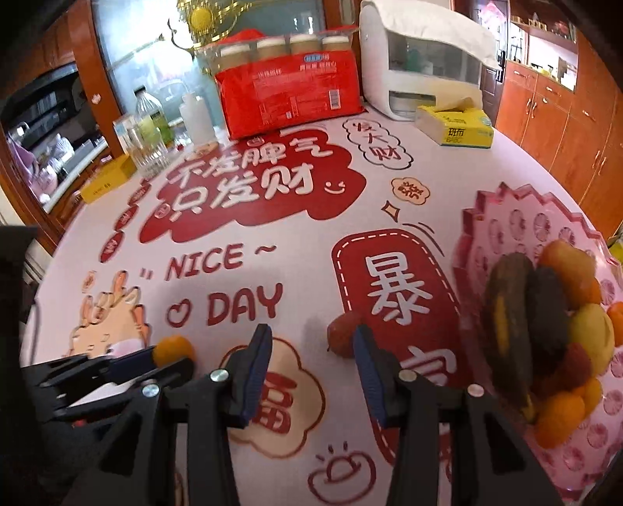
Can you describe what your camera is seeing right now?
Black gripper fingers reach over a table with a pink and red printed tablecloth, where there is a pink basket of fruit, two loose pieces of fruit, and some bottles and packages near the far edge.
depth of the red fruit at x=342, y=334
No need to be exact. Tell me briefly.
150 millimeters or so.
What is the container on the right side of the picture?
A pink fruit basket
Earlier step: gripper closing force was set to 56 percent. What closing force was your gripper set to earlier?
56 percent
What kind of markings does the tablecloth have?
It is printed with red Chinese characters, English words and cartoon drawings.
